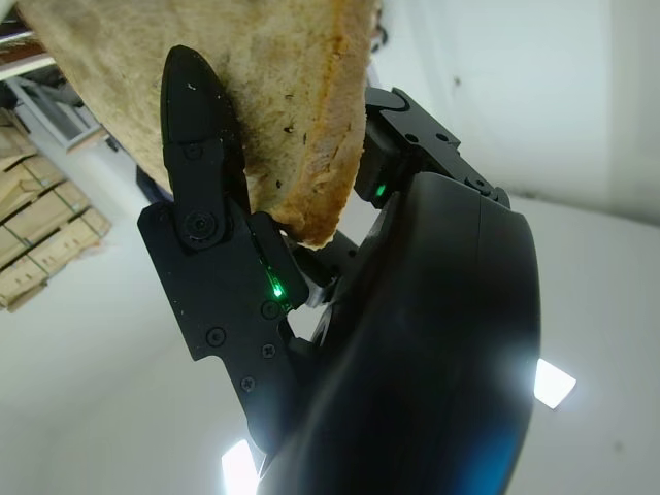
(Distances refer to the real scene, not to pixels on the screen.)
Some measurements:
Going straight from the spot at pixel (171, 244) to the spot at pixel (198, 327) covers 2.1 cm.
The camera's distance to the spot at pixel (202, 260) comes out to 7.6 cm.
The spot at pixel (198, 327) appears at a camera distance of 7.6 cm.
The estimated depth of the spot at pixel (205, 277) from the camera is 7.6 cm.
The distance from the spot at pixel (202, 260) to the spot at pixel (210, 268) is 0.3 cm.
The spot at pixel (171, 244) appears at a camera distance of 7.6 cm.
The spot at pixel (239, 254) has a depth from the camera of 7.6 cm.
